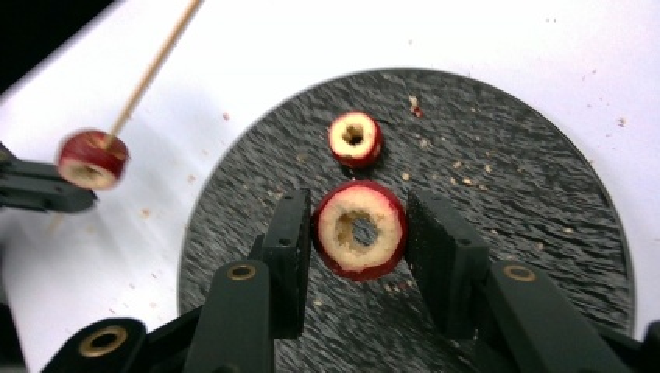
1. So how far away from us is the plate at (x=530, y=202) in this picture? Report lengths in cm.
Approx. 15.5 centimeters
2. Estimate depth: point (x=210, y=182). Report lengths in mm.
Approx. 206 millimeters
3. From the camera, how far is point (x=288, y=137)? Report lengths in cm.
Approx. 21.0 centimeters
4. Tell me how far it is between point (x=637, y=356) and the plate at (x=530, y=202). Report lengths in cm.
Approx. 11.0 centimeters
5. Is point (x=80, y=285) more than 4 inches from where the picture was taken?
Yes
